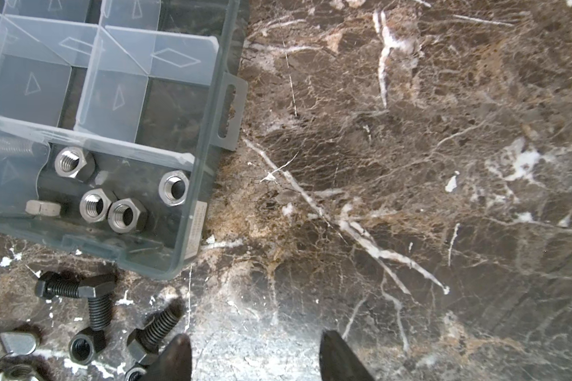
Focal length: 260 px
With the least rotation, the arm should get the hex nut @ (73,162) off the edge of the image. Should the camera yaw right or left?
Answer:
Right
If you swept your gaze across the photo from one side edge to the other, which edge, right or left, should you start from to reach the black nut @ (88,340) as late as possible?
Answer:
Right
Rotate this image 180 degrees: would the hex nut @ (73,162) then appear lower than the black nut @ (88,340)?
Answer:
Yes
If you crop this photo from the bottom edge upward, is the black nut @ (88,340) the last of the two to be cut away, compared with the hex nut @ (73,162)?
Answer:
No
